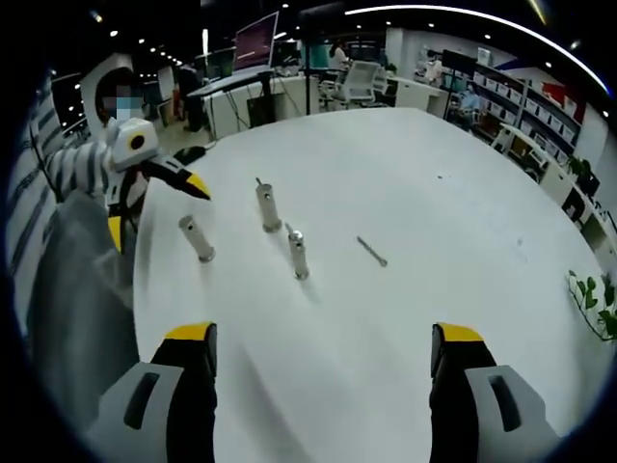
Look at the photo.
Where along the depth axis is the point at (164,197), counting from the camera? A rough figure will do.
Roughly 34 centimetres from the viewpoint.
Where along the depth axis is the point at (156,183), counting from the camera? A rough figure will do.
Roughly 38 centimetres from the viewpoint.
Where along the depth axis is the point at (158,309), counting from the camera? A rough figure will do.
Roughly 19 centimetres from the viewpoint.
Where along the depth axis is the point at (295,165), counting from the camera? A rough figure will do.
Roughly 38 centimetres from the viewpoint.
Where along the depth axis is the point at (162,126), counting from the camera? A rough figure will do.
Roughly 343 centimetres from the viewpoint.
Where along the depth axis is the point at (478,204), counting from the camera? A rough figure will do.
Roughly 31 centimetres from the viewpoint.
